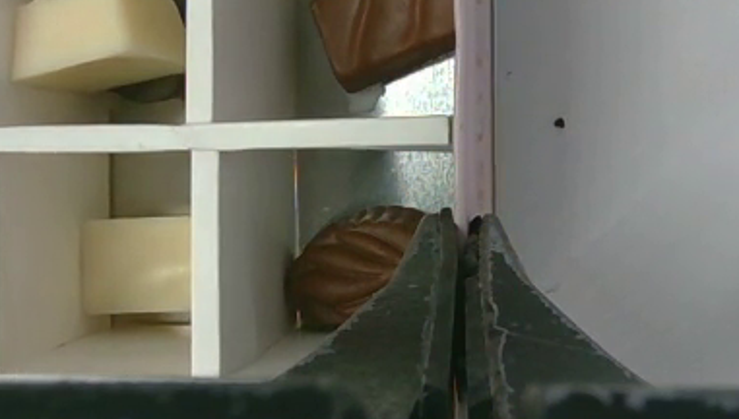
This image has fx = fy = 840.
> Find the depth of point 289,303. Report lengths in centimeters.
Approx. 18.6 centimeters
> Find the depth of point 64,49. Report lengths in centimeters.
Approx. 16.4 centimeters
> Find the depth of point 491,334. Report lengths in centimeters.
Approx. 9.0 centimeters
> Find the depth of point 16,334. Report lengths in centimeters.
Approx. 17.1 centimeters
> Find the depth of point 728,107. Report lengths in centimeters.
Approx. 19.7 centimeters
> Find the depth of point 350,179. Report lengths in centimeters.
Approx. 19.5 centimeters
